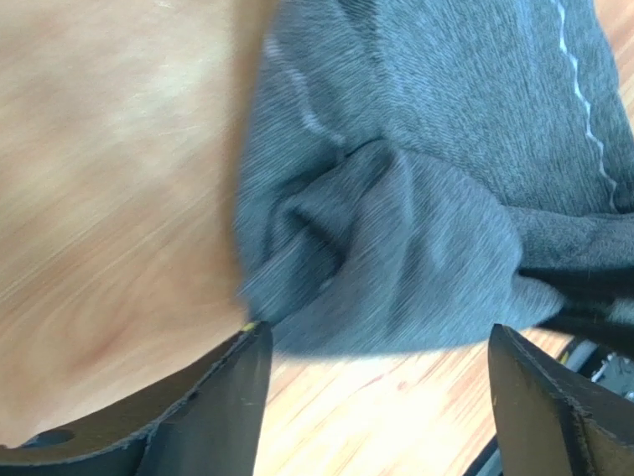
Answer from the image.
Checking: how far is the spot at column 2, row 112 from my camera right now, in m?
0.135 m

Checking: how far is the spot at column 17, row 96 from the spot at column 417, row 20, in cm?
12.4 cm

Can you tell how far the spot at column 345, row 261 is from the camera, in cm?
17.1 cm

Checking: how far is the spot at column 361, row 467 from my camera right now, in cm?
21.7 cm

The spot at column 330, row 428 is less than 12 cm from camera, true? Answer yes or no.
no

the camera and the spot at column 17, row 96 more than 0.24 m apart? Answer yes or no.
no

